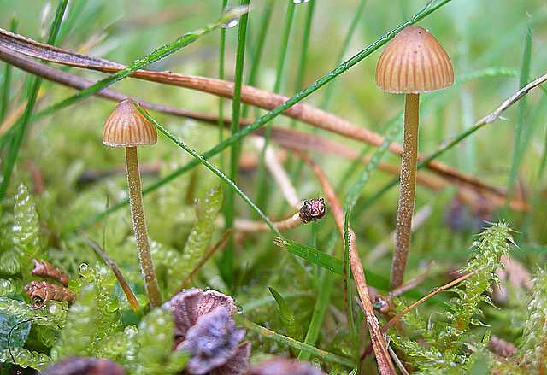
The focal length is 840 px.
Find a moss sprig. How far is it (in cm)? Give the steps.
Location: (461, 311)
Endpoints: (423, 371), (507, 225)
Size in pixels = √((507 − 423)² + (371 − 225)²) = 168 px
Real size ≈ 2.7 cm
Depth = focal length × real size ÷ size in pixels = 840 × 2.7 ÷ 168 = 13.5 cm
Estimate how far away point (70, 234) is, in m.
0.17
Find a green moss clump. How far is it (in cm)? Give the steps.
Location: (202, 229)
Endpoints: (185, 275), (217, 186)
Size in pixels = √((217 − 185)² + (275 − 186)²) = 95 px
Real size ≈ 1.7 cm
Depth = focal length × real size ÷ size in pixels = 840 × 1.7 ÷ 95 = 15.0 cm
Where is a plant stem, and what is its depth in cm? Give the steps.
Location: (407, 190)
Endpoints: (398, 285), (415, 94)
Size in pixels = √((415 − 398)² + (285 − 94)²) = 192 px
Real size ≈ 3.1 cm
Depth = focal length × real size ÷ size in pixels = 840 × 3.1 ÷ 192 = 13.6 cm
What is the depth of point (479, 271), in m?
0.13
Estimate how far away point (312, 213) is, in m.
0.13
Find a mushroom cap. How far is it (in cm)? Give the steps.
Location: (414, 64)
Endpoints: (376, 67), (449, 61)
Size in pixels = √((449 − 376)² + (67 − 61)²) = 73 px
Real size ≈ 1.1 cm
Depth = focal length × real size ÷ size in pixels = 840 × 1.1 ÷ 73 = 12.7 cm
